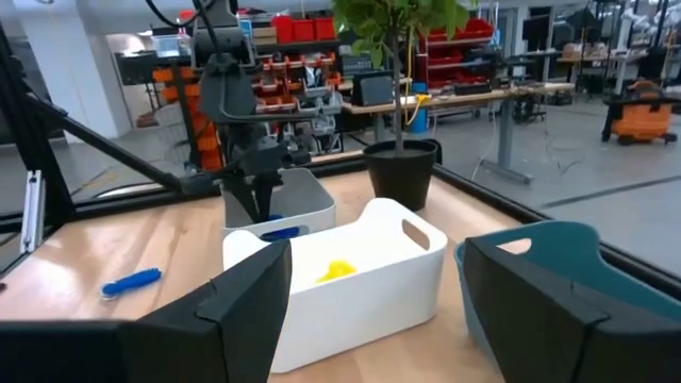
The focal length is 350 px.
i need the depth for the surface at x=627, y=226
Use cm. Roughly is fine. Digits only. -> 189
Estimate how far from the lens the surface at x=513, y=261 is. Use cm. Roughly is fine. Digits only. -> 9
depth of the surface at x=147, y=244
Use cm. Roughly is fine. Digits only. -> 55
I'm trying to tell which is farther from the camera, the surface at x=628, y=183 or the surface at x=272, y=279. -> surface at x=628, y=183
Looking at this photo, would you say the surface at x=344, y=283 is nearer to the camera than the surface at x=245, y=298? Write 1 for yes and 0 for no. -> 0
